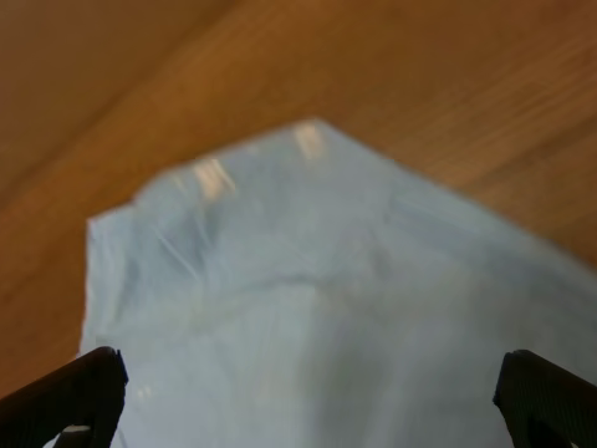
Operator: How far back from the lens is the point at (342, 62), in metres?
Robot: Approx. 0.21 metres
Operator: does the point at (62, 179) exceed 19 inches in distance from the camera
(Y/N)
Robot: N
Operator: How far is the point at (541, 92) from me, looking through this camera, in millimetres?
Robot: Approx. 165 millimetres
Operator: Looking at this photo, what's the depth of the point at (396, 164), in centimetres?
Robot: Approx. 19 centimetres
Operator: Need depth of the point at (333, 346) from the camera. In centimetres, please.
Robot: Approx. 19 centimetres
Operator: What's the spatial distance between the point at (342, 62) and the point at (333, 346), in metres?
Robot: Approx. 0.14 metres
